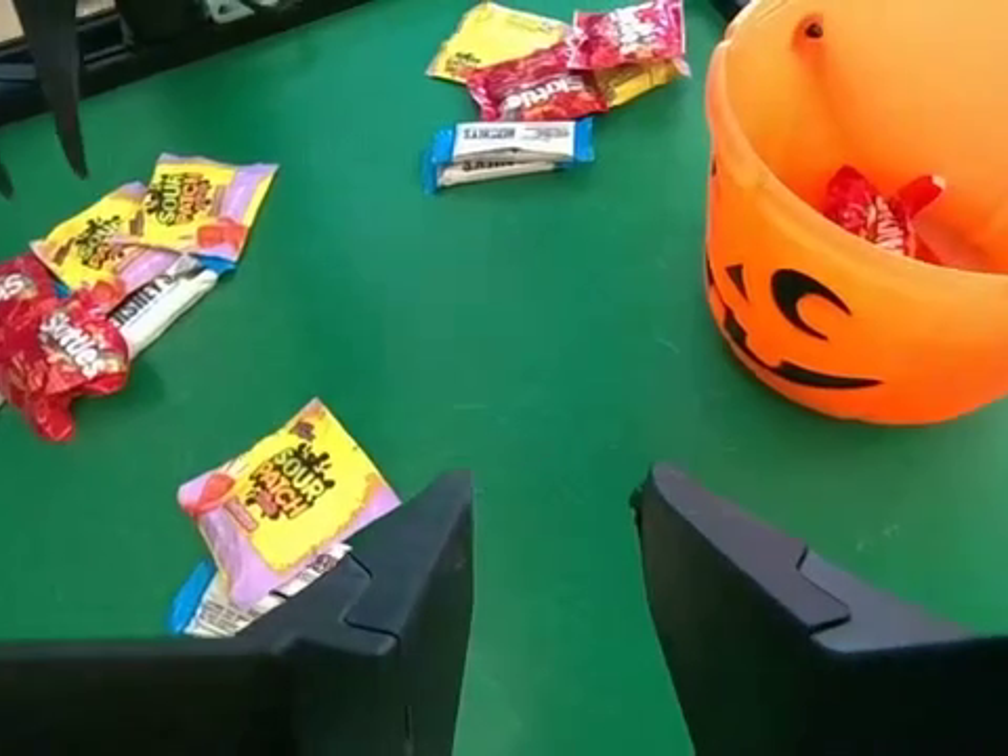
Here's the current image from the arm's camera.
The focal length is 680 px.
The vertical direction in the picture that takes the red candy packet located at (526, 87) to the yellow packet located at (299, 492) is down.
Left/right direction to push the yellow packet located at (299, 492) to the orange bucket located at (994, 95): right.
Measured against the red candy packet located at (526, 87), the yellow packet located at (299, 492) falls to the left in the image.
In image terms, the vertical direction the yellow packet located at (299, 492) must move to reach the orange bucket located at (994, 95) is up.
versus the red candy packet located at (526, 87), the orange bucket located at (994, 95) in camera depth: closer
